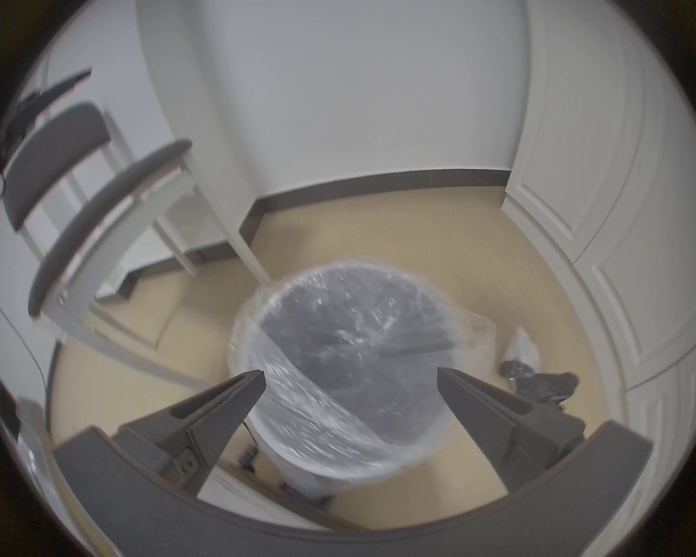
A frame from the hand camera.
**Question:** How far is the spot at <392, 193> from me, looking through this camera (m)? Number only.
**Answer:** 0.794

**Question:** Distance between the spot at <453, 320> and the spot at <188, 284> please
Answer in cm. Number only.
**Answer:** 86.4

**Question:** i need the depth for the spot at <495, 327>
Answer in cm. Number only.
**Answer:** 38.2

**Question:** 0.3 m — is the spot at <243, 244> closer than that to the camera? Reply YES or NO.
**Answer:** NO.

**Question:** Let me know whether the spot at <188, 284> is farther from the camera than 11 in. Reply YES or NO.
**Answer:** YES.

